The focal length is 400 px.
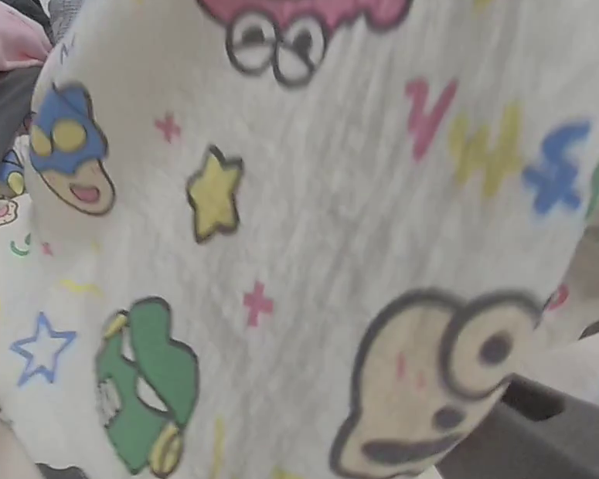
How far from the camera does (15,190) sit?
17.4cm

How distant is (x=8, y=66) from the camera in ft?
0.592

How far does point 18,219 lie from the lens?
0.518ft

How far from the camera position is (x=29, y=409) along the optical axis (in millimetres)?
121
